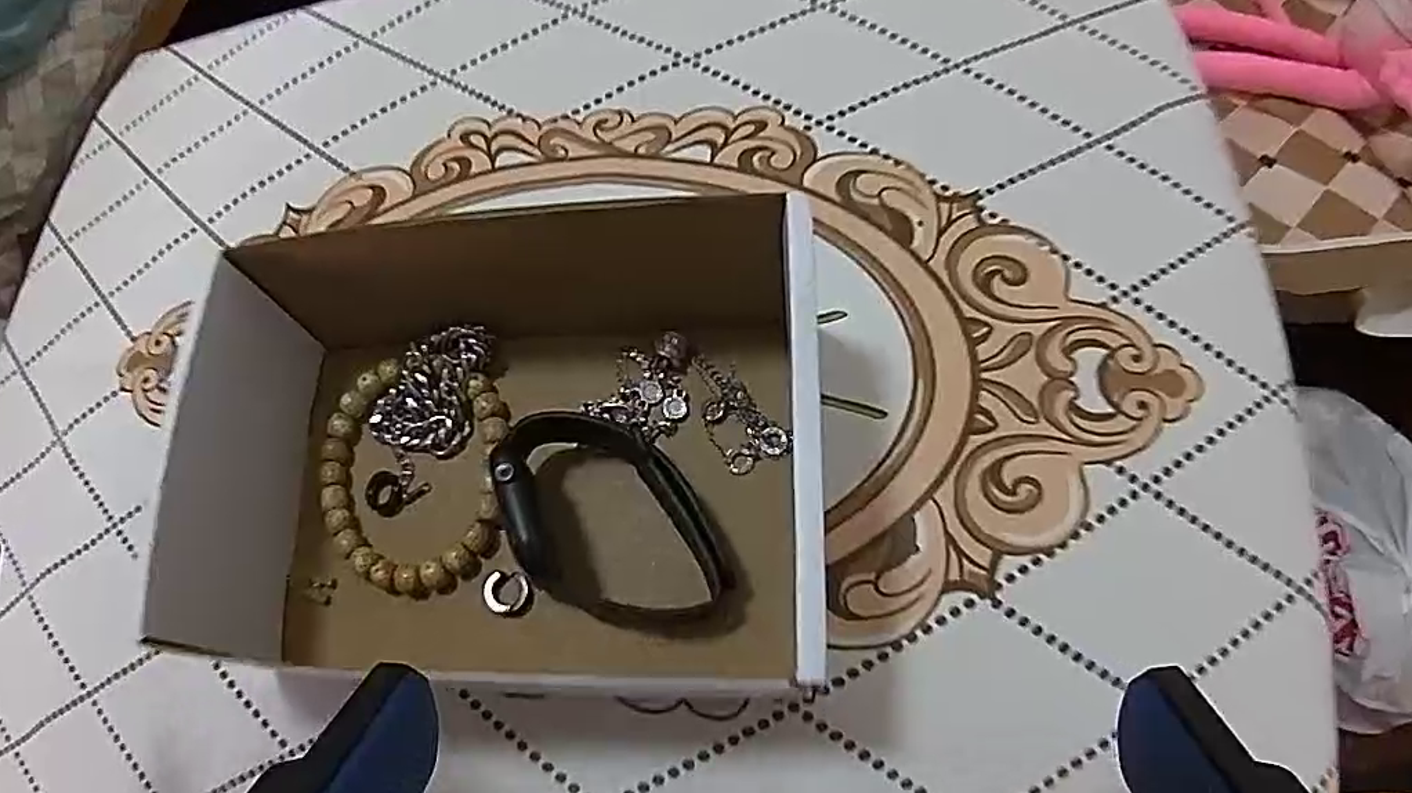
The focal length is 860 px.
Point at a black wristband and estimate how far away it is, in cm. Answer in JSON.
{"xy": [670, 488], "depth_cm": 23.8}
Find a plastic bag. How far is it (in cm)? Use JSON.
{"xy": [1400, 557], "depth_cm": 49.9}
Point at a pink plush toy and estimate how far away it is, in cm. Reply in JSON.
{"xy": [1315, 71], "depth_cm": 56.4}
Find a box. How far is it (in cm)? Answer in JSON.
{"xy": [571, 289], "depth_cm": 24.7}
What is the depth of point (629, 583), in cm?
24.7
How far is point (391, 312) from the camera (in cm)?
25.6
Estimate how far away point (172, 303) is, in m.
0.296
